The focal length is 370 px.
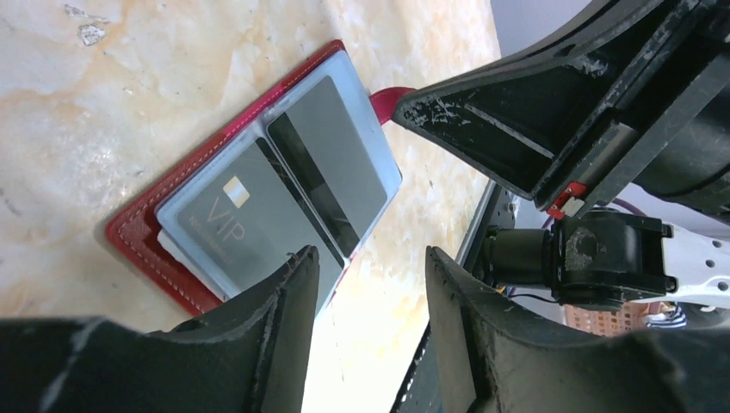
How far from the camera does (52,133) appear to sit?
0.361 feet

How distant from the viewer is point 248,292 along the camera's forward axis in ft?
0.32

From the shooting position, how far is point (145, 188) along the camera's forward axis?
0.13 metres

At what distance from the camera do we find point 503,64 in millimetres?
173

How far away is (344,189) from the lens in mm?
205

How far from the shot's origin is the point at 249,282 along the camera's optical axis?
154mm

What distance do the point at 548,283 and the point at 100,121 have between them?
362 mm

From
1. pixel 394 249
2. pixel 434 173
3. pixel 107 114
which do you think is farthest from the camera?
pixel 434 173

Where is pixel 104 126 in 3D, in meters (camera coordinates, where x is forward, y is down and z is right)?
(0.121, -0.026, -0.088)

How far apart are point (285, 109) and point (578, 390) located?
0.518ft

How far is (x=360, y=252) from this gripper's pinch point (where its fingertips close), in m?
0.09

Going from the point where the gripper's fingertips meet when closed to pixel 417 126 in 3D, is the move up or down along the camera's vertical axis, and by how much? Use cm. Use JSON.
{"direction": "up", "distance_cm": 6.0}

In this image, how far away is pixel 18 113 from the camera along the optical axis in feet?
0.34

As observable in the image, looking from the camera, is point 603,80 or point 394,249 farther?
point 394,249

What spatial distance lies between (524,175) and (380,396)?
0.17 meters

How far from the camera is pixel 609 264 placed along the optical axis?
1.001 feet

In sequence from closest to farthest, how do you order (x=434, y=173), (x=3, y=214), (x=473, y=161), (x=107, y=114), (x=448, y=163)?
(x=3, y=214), (x=107, y=114), (x=473, y=161), (x=434, y=173), (x=448, y=163)

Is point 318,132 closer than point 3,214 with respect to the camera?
No

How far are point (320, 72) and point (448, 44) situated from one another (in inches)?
8.12

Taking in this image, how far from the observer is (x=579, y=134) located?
0.16 metres

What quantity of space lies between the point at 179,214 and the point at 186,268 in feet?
0.07

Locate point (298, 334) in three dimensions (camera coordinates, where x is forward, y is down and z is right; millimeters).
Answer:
(105, 36, -21)

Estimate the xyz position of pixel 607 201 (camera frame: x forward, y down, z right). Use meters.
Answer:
(0.161, -0.002, 0.103)

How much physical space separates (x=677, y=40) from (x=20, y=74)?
212mm

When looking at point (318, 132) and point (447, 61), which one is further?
point (447, 61)

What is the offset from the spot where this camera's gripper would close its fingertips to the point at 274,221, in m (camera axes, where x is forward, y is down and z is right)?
(0.017, -0.013, -0.043)

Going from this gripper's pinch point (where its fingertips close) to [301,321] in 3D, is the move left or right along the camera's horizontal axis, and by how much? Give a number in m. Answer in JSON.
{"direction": "left", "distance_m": 0.021}
